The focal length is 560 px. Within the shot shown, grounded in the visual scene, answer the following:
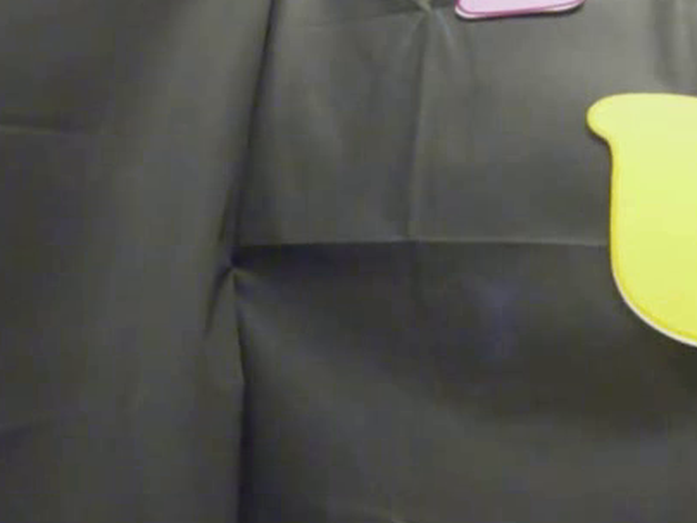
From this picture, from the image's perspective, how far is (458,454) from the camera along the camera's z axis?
646mm

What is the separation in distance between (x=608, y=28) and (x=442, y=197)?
36.2 cm

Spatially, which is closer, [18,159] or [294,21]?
[18,159]

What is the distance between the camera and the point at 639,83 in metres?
0.611

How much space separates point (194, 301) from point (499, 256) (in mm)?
426

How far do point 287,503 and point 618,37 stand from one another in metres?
0.910

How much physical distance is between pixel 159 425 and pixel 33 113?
49.8 cm

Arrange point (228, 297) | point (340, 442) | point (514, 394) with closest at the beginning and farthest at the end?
point (514, 394)
point (340, 442)
point (228, 297)

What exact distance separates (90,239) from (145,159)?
0.150 meters

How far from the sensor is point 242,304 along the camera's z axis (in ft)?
2.724

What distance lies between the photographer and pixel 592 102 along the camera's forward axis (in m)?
0.639

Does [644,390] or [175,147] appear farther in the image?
[175,147]

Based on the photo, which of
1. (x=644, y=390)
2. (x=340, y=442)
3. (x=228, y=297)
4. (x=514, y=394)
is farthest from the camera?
(x=228, y=297)

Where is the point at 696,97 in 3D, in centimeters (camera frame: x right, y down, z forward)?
(42.0, -25.5, 56.8)

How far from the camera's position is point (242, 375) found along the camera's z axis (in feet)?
2.677

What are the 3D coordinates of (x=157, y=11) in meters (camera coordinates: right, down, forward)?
(-0.299, -0.443, 0.734)

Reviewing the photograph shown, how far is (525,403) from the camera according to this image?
62.0 cm

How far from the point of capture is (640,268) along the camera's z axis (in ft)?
1.909

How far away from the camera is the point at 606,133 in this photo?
62.3 centimetres

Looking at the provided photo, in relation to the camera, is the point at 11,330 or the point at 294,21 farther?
the point at 294,21

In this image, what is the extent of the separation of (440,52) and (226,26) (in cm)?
35.8

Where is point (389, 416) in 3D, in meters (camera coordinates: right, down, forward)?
(0.052, 0.232, 0.699)

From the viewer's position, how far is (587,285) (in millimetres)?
608
